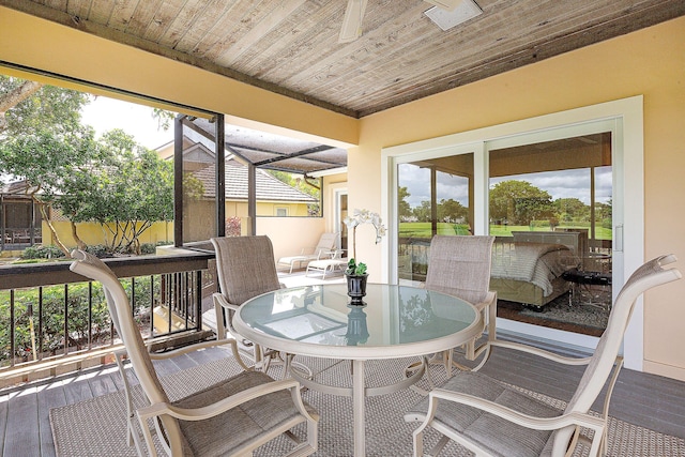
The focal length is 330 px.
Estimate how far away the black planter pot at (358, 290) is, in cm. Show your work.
Edges: (356, 274), (356, 306)
True span ≈ 19.6 cm
Apparent span = 306 − 274 = 32 px
Distance from the camera = focal length × true span / apparent span = 330 × 19.6 / 32 = 202.1 cm
